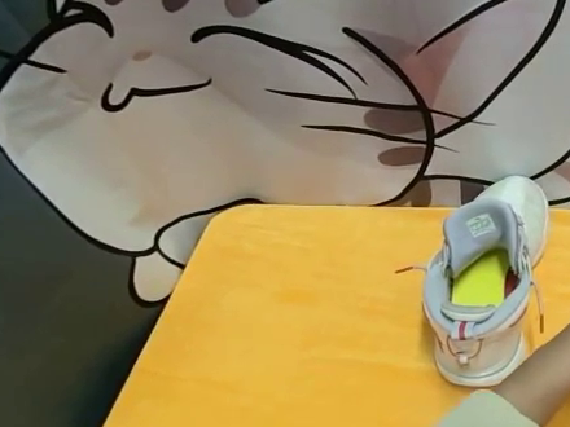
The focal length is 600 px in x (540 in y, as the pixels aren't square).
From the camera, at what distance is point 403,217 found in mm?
751

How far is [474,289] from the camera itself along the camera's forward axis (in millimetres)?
605

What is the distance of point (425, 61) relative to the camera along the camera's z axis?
1.875 feet

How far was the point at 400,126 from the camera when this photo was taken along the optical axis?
66.0 cm

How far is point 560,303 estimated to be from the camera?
2.030 feet

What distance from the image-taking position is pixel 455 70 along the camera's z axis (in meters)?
0.576

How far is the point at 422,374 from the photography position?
610 millimetres

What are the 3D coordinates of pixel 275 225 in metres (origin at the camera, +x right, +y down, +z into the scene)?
(-0.010, 0.017, 0.804)

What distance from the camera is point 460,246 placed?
1.882ft

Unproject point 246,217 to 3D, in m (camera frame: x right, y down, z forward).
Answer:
(-0.046, 0.005, 0.836)

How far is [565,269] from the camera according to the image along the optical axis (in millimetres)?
644
